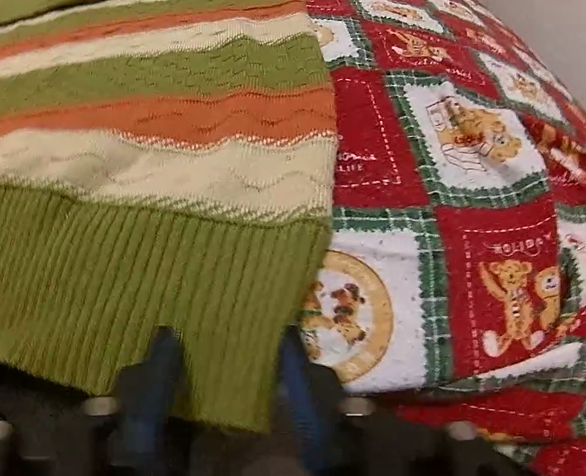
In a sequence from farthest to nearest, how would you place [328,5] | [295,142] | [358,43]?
1. [328,5]
2. [358,43]
3. [295,142]

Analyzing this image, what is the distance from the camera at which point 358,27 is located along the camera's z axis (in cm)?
23.8

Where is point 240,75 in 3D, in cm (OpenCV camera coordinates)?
(-2.6, -9.1, 18.8)

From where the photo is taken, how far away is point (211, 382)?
10.9 centimetres

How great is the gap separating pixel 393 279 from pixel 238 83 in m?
0.129

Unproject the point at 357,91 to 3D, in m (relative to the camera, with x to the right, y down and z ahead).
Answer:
(0.038, -0.080, 0.189)

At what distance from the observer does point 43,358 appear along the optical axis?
10.3 cm

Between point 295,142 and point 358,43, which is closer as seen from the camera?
point 295,142

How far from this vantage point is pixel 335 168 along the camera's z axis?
0.160m

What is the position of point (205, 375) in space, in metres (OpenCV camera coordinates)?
(-0.027, 0.045, 0.109)

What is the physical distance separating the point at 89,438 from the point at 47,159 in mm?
147

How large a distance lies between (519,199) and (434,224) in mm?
57

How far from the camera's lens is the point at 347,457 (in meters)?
0.066

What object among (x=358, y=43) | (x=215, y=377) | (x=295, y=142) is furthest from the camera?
(x=358, y=43)

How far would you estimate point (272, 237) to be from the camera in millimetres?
136

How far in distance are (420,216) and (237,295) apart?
0.084m

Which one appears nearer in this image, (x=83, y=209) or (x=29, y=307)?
(x=29, y=307)

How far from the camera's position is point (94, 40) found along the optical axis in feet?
0.695

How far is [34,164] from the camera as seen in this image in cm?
14.6

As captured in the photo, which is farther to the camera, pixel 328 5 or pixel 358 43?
pixel 328 5

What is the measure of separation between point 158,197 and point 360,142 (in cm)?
9.7

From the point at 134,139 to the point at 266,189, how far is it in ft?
0.234

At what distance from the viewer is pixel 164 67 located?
19.1 centimetres
